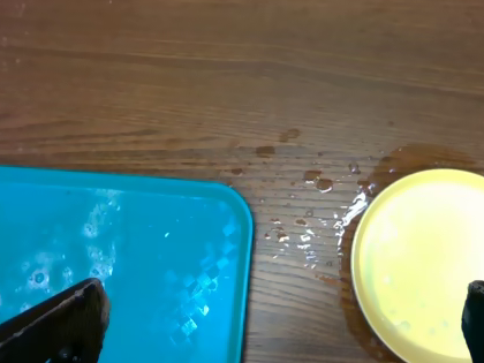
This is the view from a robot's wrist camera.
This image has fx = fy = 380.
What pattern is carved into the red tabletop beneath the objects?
The tabletop is brown, with wood grain.
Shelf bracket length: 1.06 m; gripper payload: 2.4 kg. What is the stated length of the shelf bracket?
1.06 m
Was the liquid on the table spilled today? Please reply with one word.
Unknown
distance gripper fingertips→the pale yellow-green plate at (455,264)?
31.8 cm
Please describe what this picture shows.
A blue tray and a round pale yellow item rest on a brown wood-grain surface with scattered drops of liquid, while dark gripper fingers appear at the lower edges.
